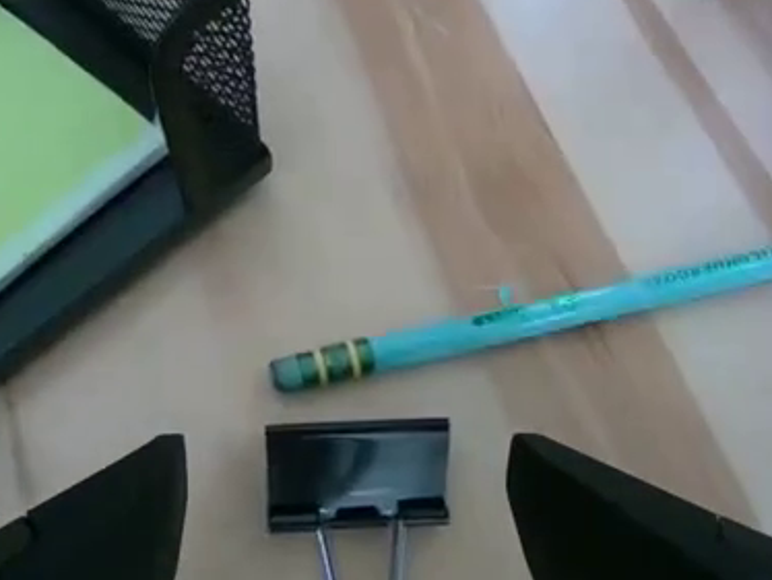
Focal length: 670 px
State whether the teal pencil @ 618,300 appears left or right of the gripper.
right
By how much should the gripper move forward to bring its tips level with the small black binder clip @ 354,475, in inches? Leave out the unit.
0.5
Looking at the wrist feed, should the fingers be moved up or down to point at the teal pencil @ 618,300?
up
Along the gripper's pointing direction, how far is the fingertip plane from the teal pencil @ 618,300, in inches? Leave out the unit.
1.4
